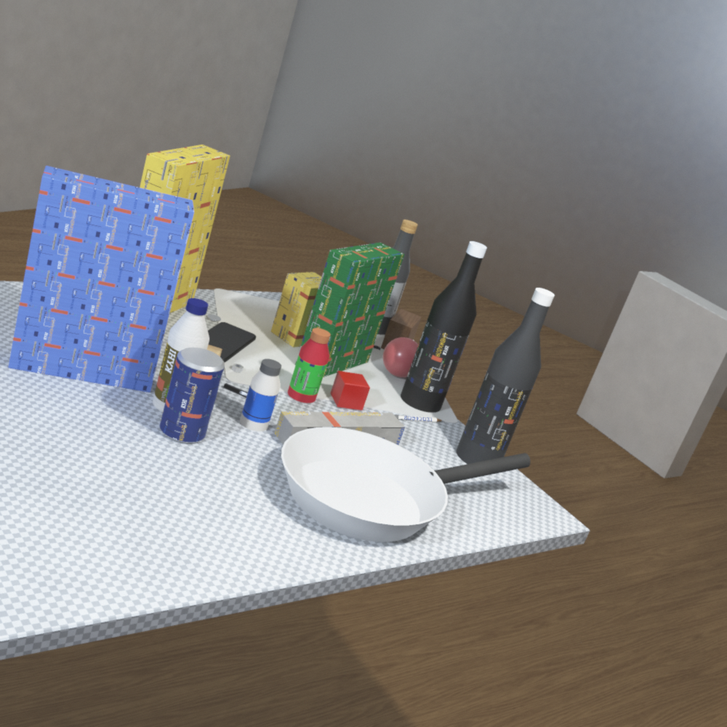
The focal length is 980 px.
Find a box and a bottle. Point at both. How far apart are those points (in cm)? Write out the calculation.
Box: at (295, 307), depth ≈ 176.3 cm
Bottle: at (310, 367), depth ≈ 156.4 cm
Offset in the image plane ≈ 11.4 cm
Depth offset = 176.3 − 156.4 = 19.9 cm
Total distance = √(offset in the image plane² + depth offset²) = √(11.4² + 19.9²) = 22.9 cm
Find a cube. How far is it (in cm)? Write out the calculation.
Pixel: (350, 390)
Edges: (333, 385), (366, 396)
Apparent size = √((366 − 333)² + (396 − 385)²) = 35 px
True size ≈ 5.9 cm
Distance from the camera = focal length × true size ÷ apparent size = 980 × 5.9 ÷ 35 = 165.2 cm
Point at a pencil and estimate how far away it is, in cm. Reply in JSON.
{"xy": [417, 419], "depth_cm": 165.5}
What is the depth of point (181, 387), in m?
1.329
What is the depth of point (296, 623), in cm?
238.5
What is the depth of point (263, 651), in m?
2.261
